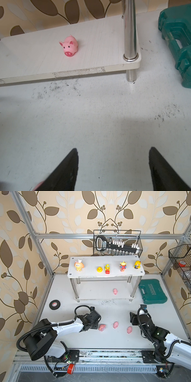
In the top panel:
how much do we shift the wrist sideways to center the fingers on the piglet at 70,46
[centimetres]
left by 9.7 cm
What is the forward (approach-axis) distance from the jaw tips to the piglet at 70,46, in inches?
8.1 in
